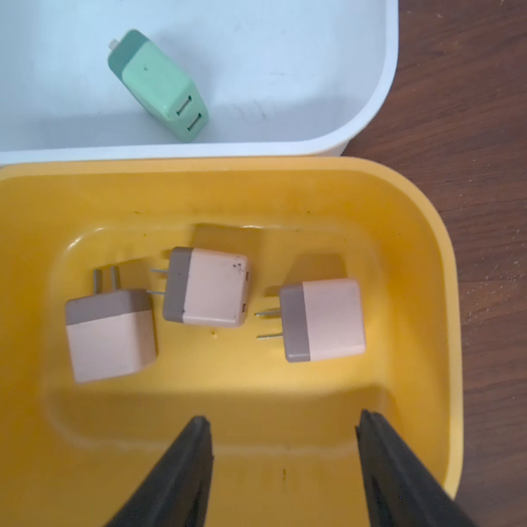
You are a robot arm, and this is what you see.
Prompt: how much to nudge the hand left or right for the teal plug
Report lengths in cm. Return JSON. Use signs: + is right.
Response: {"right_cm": -7}

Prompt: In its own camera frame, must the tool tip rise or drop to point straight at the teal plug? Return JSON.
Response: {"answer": "up"}

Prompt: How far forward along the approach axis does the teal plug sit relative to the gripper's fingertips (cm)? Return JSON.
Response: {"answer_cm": 14}

